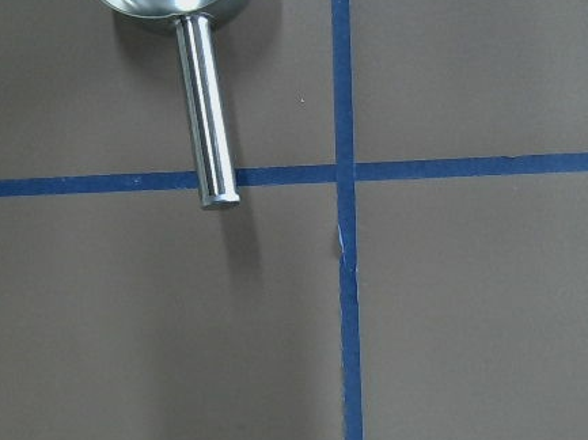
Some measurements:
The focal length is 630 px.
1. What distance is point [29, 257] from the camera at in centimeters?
36.6 cm
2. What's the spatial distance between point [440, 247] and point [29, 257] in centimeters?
23.3 cm
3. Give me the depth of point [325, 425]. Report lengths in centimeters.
34.2 cm
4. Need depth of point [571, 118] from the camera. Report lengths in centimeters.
32.8 cm
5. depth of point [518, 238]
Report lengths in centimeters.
33.0 cm
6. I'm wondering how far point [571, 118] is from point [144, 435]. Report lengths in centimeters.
29.0 cm
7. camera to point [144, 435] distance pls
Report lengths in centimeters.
35.5 cm
